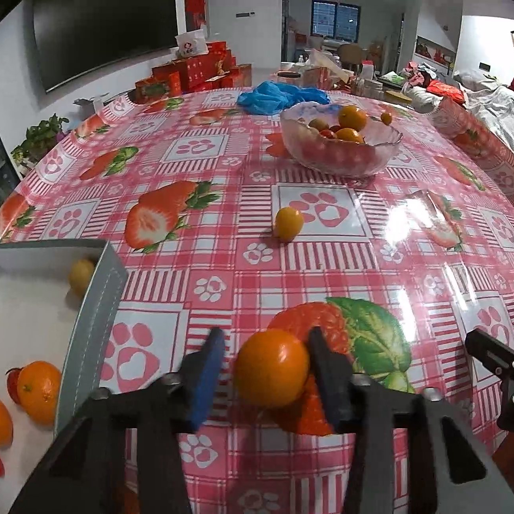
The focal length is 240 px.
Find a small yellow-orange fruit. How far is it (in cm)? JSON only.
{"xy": [288, 223], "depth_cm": 15.9}
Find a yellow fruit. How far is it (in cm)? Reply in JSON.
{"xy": [81, 274], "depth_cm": 12.3}
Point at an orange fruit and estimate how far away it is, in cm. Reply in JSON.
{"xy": [272, 367], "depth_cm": 8.7}
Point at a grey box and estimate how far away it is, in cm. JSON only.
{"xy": [102, 316], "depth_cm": 11.6}
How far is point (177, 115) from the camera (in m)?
0.347
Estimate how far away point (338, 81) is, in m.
0.713
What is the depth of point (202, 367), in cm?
8.3
